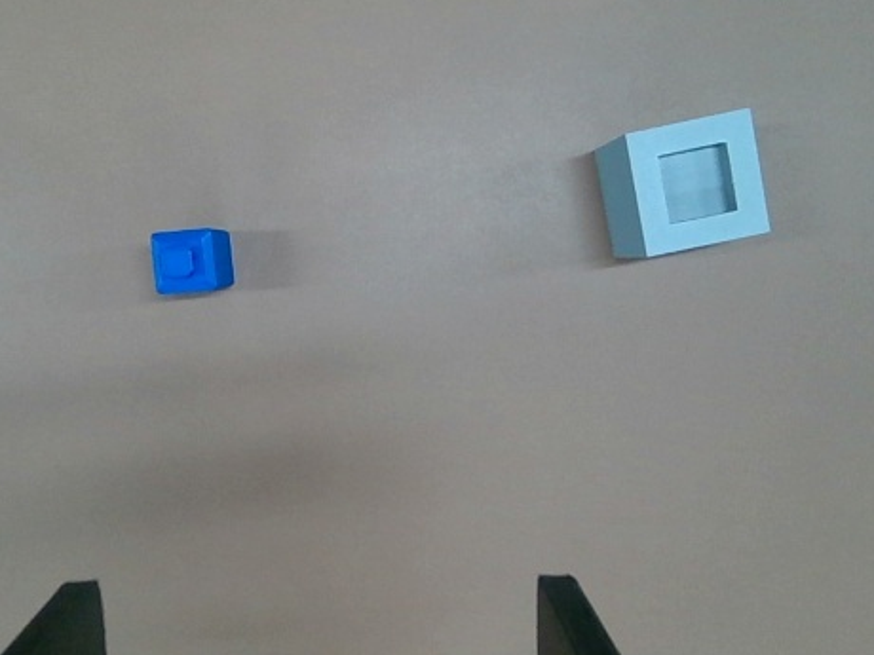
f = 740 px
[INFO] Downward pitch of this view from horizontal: 84 deg
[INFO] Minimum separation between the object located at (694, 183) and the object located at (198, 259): 29.6 centimeters
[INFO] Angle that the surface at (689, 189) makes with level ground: 2 deg
